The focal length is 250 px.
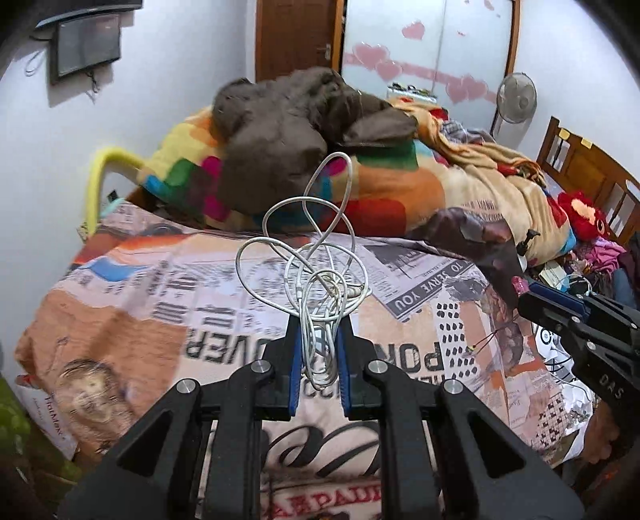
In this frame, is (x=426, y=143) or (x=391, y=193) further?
(x=426, y=143)

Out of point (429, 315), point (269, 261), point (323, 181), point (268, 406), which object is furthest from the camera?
point (323, 181)

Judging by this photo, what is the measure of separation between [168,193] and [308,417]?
0.61 m

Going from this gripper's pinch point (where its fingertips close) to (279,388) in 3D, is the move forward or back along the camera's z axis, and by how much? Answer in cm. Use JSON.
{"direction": "back", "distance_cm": 5.9}

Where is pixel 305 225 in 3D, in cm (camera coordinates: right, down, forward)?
(-2.9, -6.4, 48.5)

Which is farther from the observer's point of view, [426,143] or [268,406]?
[426,143]

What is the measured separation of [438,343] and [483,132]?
73.3cm

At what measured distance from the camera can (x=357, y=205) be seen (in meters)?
0.47

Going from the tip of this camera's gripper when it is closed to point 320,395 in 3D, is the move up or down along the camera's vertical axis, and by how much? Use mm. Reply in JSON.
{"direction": "down", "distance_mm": 114}

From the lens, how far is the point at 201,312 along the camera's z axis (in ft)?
0.99

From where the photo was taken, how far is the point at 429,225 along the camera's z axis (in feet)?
1.47

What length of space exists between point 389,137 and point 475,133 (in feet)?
1.39

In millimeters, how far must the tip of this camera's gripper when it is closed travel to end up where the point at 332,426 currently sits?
163

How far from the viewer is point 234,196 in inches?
15.57

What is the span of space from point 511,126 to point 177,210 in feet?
7.58

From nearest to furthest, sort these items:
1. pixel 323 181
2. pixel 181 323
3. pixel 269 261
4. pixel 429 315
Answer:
pixel 181 323
pixel 429 315
pixel 269 261
pixel 323 181

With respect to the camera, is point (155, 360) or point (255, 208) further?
point (255, 208)

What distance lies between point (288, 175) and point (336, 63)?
1826mm

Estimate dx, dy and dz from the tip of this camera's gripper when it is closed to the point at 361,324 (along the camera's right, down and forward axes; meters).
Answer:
(0.053, 0.050, 0.171)

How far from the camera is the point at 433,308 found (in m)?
0.32

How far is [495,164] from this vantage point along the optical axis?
0.56m

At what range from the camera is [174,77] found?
105.6cm

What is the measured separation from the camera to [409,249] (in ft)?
1.36

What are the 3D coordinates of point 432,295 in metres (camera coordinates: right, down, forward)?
(0.167, 0.056, 0.336)

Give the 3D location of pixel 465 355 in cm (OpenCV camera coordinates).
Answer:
(19.2, 13.0, 26.7)

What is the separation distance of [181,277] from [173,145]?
46.5 centimetres

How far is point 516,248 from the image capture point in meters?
0.38
